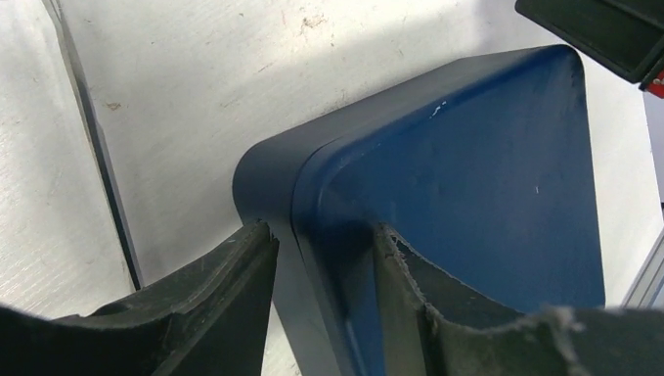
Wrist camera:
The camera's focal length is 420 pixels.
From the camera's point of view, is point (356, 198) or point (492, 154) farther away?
Point (492, 154).
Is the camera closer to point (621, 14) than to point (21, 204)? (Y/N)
N.
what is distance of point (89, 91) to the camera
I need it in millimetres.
Approx. 150 mm.
